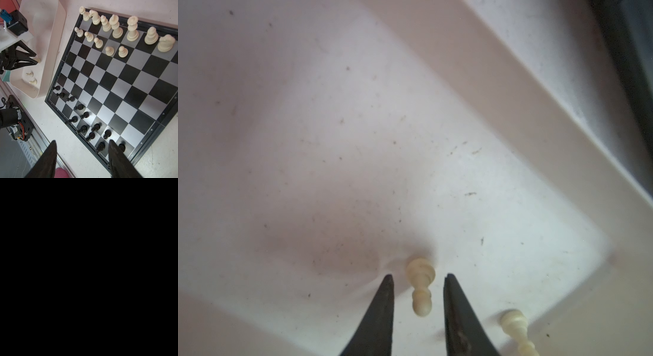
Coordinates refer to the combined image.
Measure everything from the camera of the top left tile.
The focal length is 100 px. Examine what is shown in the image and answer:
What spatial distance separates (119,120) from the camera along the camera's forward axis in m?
0.19

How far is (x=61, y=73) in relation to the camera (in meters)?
0.26

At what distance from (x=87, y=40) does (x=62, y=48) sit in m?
0.10

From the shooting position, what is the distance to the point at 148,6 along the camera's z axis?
0.631 feet

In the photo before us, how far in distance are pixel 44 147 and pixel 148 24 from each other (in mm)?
389

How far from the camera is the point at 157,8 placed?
18.6cm

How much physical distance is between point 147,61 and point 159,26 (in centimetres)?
5.2

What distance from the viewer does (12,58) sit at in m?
0.24

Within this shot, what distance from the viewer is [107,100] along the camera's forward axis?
201 mm

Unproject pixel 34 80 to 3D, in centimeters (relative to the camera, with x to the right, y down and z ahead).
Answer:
(-19.6, -3.0, 34.2)

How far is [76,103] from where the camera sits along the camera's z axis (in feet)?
0.77

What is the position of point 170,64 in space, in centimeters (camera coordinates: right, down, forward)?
(12.1, -3.4, 15.9)

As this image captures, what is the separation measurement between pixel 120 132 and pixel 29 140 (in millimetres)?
326

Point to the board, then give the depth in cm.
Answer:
(128, 86), 18.4 cm

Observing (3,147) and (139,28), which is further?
(3,147)

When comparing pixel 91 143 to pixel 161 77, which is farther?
pixel 91 143

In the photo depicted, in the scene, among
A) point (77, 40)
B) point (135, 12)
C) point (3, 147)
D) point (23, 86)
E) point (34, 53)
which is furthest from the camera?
point (3, 147)

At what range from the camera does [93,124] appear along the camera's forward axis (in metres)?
0.21
